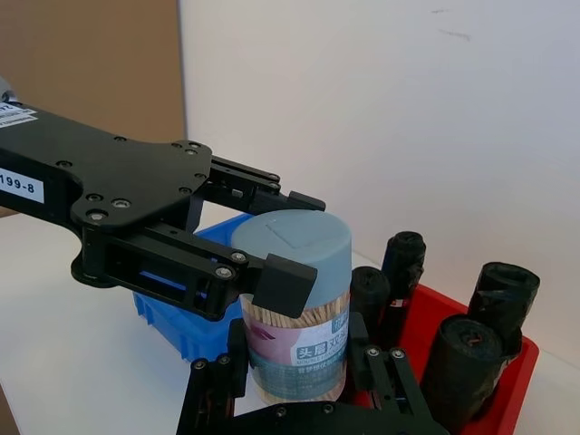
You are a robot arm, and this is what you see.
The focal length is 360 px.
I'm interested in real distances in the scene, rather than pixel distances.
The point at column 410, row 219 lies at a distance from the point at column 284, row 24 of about 37 cm.
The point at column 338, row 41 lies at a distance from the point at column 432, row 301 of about 39 cm.
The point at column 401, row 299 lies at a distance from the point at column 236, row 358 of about 27 cm.
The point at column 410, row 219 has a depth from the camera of 54 cm.
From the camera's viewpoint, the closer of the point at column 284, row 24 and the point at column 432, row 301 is the point at column 432, row 301.
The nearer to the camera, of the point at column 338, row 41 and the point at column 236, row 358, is the point at column 236, row 358.
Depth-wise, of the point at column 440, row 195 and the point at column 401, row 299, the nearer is the point at column 401, row 299.
